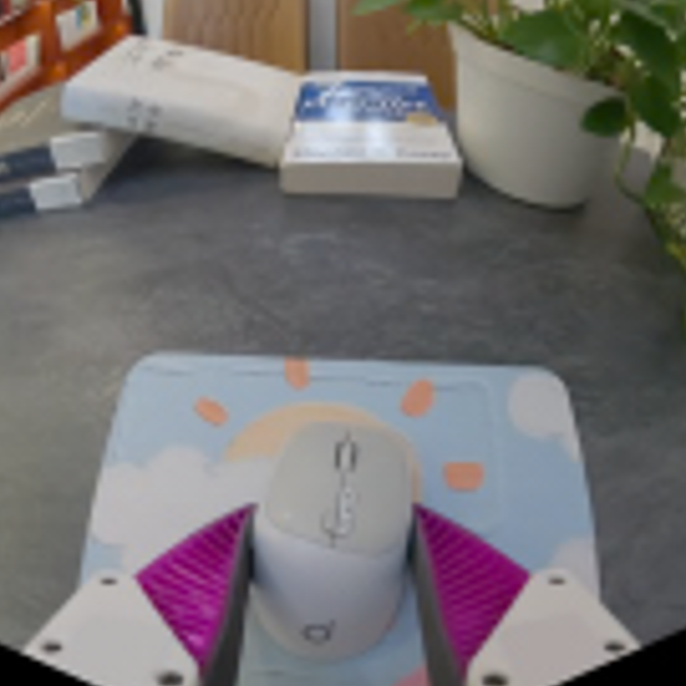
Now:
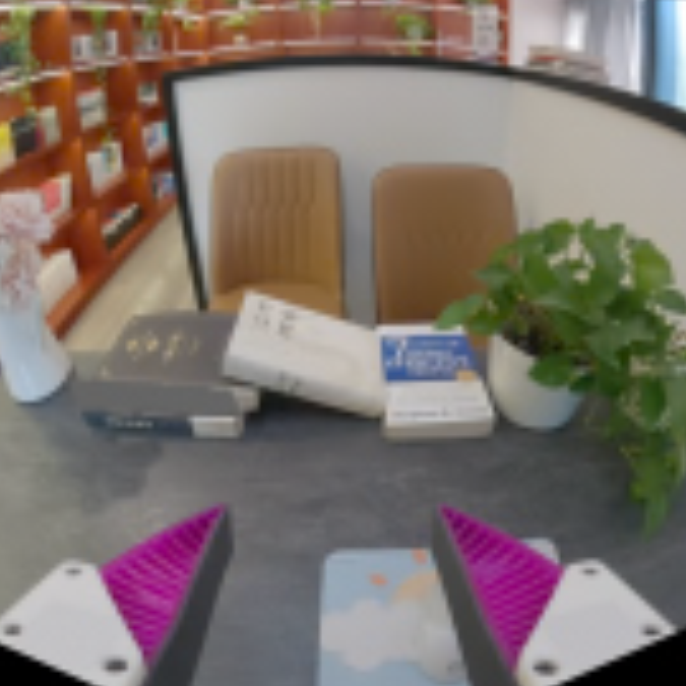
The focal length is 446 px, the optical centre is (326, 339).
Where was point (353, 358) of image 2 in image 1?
[250, 91]
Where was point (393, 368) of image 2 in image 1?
[313, 109]
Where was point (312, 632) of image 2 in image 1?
[85, 498]
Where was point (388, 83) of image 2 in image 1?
out of view
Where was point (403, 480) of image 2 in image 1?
[298, 247]
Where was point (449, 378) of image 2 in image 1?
[394, 120]
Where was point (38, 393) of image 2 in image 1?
out of view
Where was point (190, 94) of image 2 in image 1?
out of view
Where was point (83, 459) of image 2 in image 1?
out of view
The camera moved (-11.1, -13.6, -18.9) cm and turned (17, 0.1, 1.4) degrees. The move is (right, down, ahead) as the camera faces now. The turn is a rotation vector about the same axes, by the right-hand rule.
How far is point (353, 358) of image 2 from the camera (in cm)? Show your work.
Same point in image 1: (250, 91)
Lens distortion: too large to triangulate
Depth ~ 59.9 cm
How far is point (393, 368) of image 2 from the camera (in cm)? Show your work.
Same point in image 1: (313, 109)
Lens distortion: too large to triangulate
Depth ~ 61.2 cm
